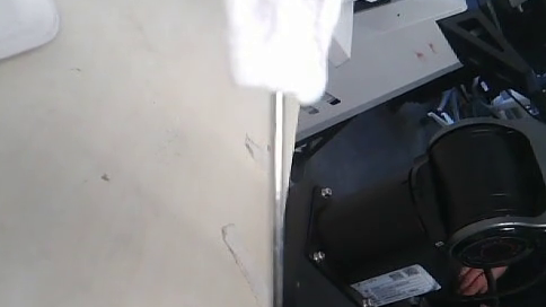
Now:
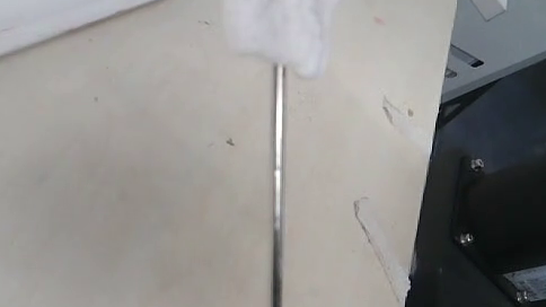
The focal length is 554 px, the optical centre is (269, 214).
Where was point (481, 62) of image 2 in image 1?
[338, 100]
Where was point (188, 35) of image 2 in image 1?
[62, 81]
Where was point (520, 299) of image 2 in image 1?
[366, 306]
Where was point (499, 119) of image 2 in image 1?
[359, 150]
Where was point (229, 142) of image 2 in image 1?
[104, 178]
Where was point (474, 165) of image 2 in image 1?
[324, 193]
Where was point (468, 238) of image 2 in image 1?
[320, 255]
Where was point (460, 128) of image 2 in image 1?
[324, 158]
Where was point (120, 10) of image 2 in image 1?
out of view
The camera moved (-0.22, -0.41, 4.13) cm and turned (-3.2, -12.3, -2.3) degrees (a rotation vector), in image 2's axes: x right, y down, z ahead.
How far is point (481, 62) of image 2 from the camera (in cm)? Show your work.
Match in image 1: (338, 100)
Lens distortion: small
Without the rotation = (338, 100) rotated by (3.2, 12.3, 2.3) degrees = (472, 66)
Shift in x = 472 - 481 = -9 px, too small to triangulate
Depth: about 151.7 cm
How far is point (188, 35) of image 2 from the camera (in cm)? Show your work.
Match in image 1: (62, 81)
Lens distortion: small
Without the rotation = (62, 81) rotated by (3.2, 12.3, 2.3) degrees = (193, 50)
Shift in y = 50 - 35 = 15 px
Pixels from centre = 50 - 214 = -164 px
Depth = (focal length * move down - pixels from centre * move ahead) / shift = (554 * (-0.41) - (-164) * 4.13) / 15 = (-227.14 - (-677.32)) / 15 = 450.18 / 15 = 30.0 cm
